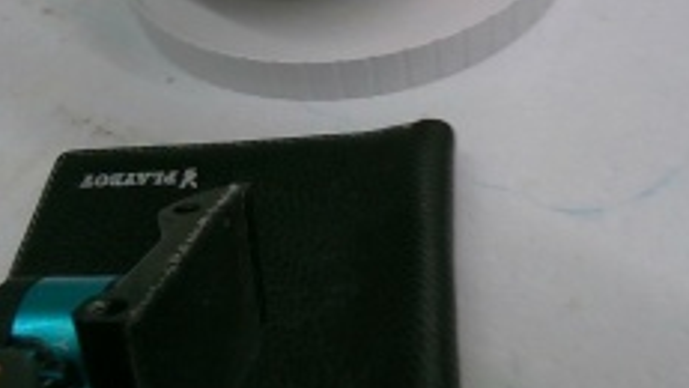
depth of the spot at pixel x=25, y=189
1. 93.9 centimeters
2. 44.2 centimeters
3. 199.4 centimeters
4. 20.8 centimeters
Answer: 4. 20.8 centimeters
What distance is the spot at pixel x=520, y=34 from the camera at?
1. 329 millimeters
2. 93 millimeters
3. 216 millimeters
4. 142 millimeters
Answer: 3. 216 millimeters
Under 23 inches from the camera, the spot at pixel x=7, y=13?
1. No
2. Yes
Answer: 2. Yes
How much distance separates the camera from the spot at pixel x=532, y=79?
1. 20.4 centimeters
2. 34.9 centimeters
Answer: 1. 20.4 centimeters
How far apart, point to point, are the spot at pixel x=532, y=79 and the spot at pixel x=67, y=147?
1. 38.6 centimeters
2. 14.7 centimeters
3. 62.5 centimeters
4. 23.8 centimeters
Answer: 2. 14.7 centimeters
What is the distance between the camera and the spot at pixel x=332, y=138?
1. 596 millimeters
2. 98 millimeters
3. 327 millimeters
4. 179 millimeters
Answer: 4. 179 millimeters
